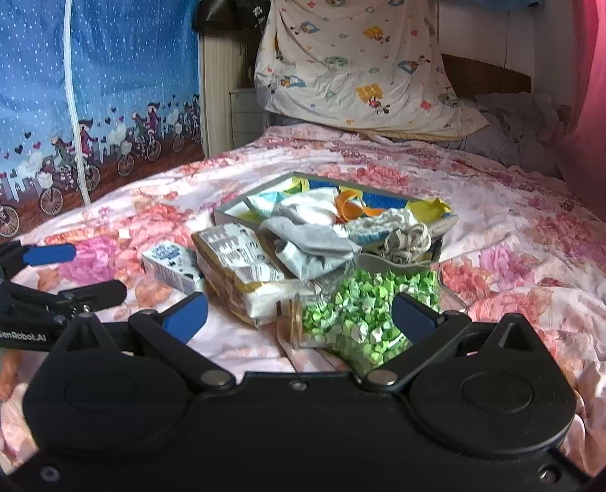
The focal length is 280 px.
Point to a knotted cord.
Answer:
(409, 238)

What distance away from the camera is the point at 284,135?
1122 millimetres

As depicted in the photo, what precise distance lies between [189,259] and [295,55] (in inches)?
51.18

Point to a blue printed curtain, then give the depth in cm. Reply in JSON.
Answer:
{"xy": [114, 76], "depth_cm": 77.1}

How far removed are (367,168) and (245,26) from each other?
1.077 metres

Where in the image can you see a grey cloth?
(311, 242)

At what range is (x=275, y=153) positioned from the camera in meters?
0.986

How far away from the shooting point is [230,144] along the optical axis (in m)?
1.626

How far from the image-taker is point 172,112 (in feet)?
3.789

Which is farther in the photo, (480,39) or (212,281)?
(480,39)

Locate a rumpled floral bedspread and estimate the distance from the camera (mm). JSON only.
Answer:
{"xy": [511, 227], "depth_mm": 533}

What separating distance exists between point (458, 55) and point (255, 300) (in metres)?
1.742

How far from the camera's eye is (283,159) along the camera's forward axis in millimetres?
940

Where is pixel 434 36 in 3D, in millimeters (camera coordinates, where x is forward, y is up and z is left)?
(1117, 1068, -702)

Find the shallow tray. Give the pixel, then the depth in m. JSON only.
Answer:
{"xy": [227, 214], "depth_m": 0.426}

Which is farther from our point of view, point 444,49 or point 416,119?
point 444,49

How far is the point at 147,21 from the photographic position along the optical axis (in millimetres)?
807

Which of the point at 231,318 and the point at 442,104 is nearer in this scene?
the point at 231,318

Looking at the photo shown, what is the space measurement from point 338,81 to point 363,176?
0.617m

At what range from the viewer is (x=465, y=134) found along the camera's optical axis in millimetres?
882

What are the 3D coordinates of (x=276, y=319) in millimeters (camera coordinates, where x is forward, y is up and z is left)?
(260, -81, 26)

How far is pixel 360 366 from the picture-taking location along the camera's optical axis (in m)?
0.205
